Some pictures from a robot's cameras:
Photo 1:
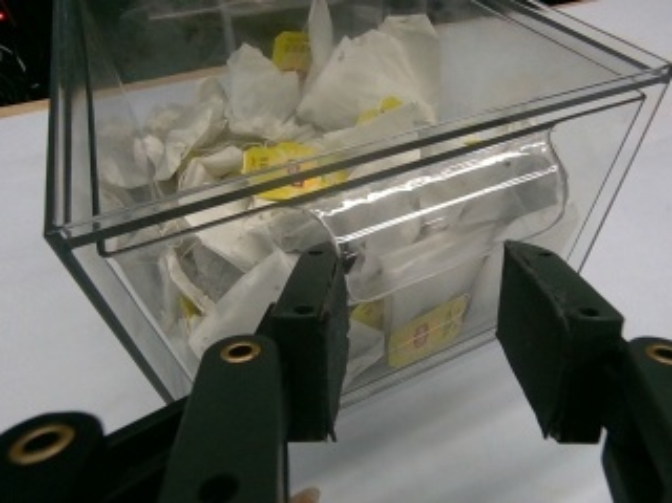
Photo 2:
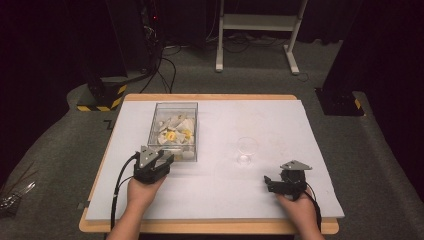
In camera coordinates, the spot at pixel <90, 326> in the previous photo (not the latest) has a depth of 21.3 cm.
